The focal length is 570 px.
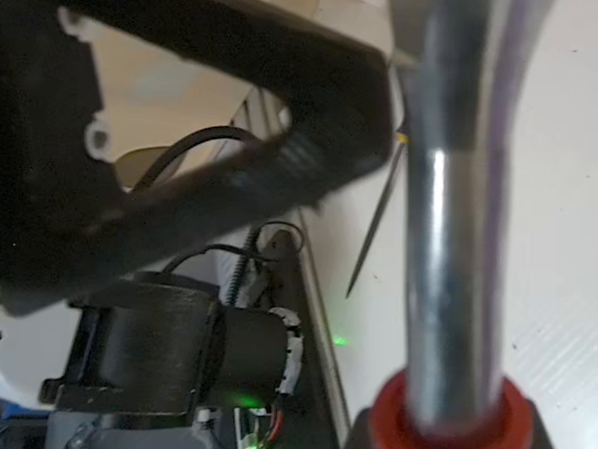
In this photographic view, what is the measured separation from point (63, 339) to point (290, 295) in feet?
0.532

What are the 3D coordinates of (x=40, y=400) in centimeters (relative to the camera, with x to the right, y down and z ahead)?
(-13.0, 8.3, 37.2)

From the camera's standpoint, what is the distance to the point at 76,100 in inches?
4.29

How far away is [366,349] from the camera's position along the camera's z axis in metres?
0.407

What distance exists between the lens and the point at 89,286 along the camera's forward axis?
0.112m

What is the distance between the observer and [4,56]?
0.325 ft

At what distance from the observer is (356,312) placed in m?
0.425

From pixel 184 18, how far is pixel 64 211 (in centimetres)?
4.4

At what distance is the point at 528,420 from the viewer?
6.2 centimetres

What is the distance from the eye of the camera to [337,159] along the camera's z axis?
3.23 inches

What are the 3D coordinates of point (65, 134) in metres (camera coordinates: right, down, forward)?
(-0.038, -0.016, 0.109)

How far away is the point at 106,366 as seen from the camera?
0.381 metres

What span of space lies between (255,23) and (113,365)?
331 millimetres

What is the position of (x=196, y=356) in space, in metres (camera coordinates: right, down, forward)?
(-0.058, 0.075, 0.411)

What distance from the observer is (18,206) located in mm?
111
